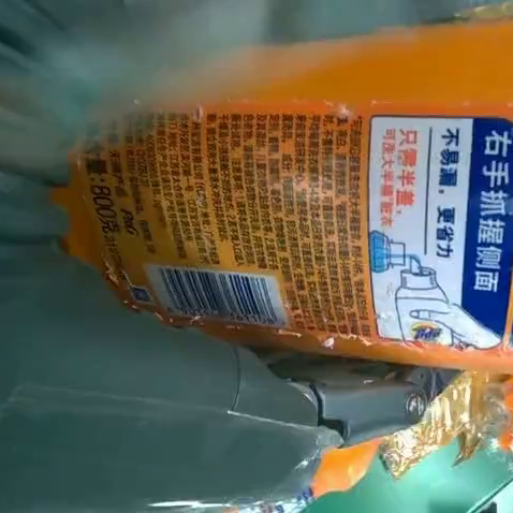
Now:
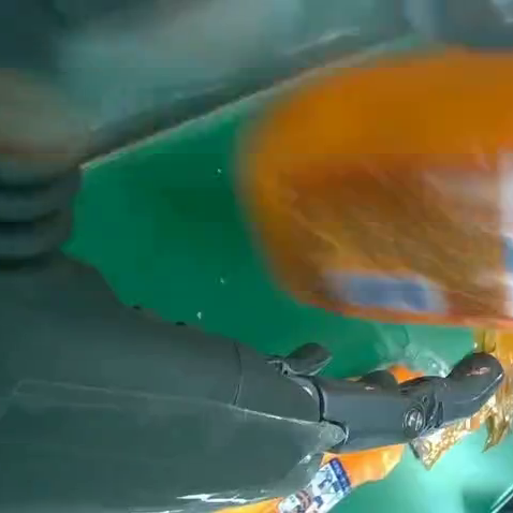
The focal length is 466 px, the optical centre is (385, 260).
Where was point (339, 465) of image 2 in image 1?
hidden
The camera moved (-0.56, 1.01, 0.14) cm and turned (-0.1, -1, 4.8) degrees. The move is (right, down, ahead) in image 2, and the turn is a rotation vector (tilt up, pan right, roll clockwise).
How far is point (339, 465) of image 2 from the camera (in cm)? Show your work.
In image 1: hidden, so can't triangulate
Depth by eye ≈ 31.3 cm
